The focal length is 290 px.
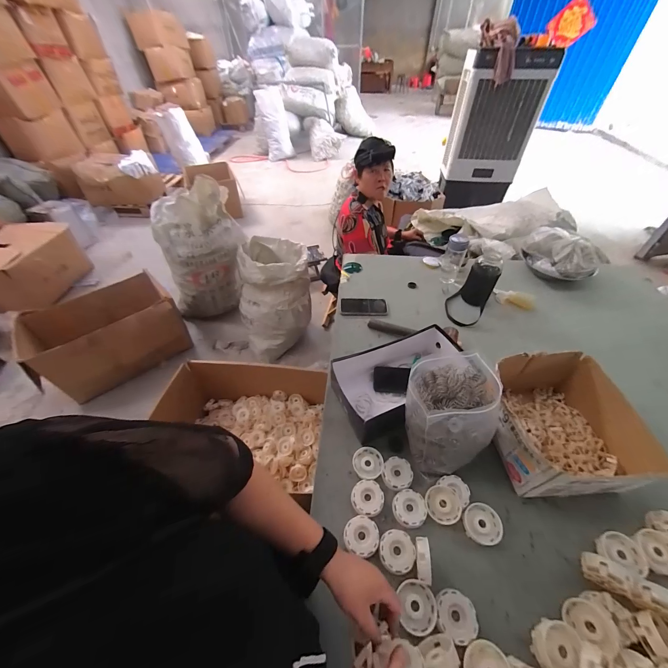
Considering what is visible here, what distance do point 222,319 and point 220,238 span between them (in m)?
0.599

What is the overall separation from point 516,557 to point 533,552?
0.110ft

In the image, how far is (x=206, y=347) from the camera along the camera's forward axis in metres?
1.837

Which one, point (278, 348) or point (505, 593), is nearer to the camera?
point (505, 593)

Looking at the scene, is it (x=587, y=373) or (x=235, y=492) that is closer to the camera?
(x=235, y=492)

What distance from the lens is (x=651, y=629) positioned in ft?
1.481

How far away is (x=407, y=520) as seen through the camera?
22.68 inches

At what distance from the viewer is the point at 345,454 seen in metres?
0.677

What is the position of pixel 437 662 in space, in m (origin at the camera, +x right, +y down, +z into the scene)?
(0.154, 0.489, 0.425)

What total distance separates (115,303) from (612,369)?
2.241 meters

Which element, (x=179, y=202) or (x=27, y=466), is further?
(x=179, y=202)

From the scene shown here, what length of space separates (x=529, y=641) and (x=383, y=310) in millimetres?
818

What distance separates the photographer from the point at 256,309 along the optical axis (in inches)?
64.88

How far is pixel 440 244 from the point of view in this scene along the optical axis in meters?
1.687

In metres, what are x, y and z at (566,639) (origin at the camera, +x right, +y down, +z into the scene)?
(0.366, 0.480, 0.449)

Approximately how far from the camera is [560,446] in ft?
2.121

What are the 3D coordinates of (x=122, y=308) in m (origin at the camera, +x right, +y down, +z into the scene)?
(-1.171, -0.142, 1.582)

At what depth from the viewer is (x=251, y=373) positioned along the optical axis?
1290 mm

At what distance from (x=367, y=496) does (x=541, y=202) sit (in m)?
2.135

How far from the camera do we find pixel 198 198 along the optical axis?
1.594m

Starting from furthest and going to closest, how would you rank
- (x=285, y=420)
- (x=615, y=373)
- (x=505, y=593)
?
1. (x=285, y=420)
2. (x=615, y=373)
3. (x=505, y=593)

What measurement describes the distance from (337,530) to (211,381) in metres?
0.987

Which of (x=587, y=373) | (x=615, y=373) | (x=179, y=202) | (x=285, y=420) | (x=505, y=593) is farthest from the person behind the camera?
(x=179, y=202)
